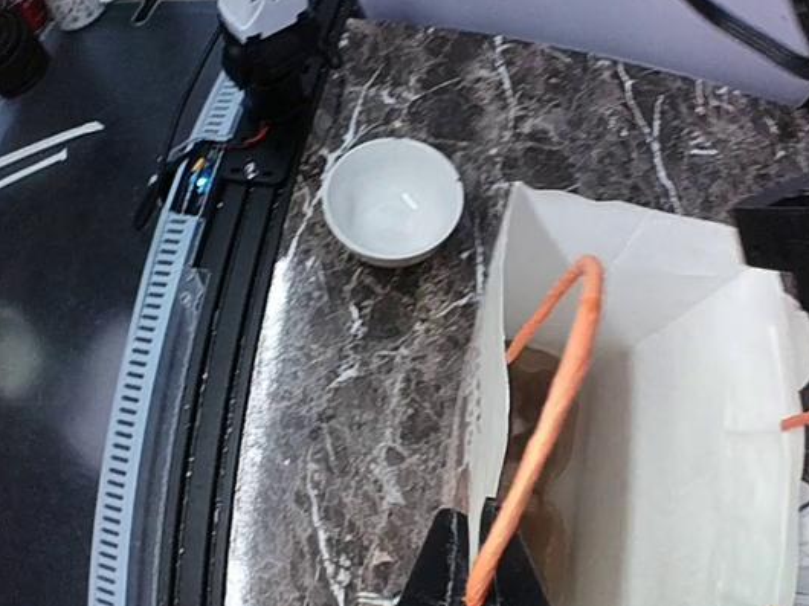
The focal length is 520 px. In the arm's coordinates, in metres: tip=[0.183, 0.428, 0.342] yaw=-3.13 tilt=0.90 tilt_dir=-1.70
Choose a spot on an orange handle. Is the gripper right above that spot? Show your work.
Orange handle: at (477, 594)
Spot straight below the gripper: (406, 502)
Offset right in the picture ≈ -0.004 m
Offset up in the picture ≈ -0.009 m
Picture right, in the arm's axes = (cos(yaw), sin(yaw)) = (cos(-3.13), sin(-3.13)) = (-1.000, -0.012)
Picture up, in the arm's axes = (-sin(yaw), cos(yaw)) = (0.012, -1.000)
Move = offset right × picture right + offset up × picture up = -0.004 × (-1.000, -0.012) + (-0.009) × (0.012, -1.000) = (0.004, 0.009) m
Goal = tip + move = (0.183, 0.428) + (0.004, 0.009) = (0.187, 0.437) m
Length of the move = √(0.004² + 0.009²) = 0.010 m
Lined up (within 0.02 m)? 0.010 < 0.02, so yes
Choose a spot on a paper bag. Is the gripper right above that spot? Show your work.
Paper bag: at (666, 506)
Spot straight below the gripper: (406, 502)
Offset right in the picture ≈ 0.129 m
Offset up in the picture ≈ -0.004 m
Picture right, in the arm's axes = (cos(yaw), sin(yaw)) = (cos(-3.13), sin(-3.13)) = (-1.000, -0.012)
Picture up, in the arm's axes = (-sin(yaw), cos(yaw)) = (0.012, -1.000)
Move = offset right × picture right + offset up × picture up = 0.129 × (-1.000, -0.012) + (-0.004) × (0.012, -1.000) = (-0.129, 0.002) m
Goal = tip + move = (0.183, 0.428) + (-0.129, 0.002) = (0.054, 0.430) m
Length of the move = √((-0.129)² + 0.002²) = 0.129 m
Lined up (within 0.02 m)? 0.129 ≥ 0.02, so no
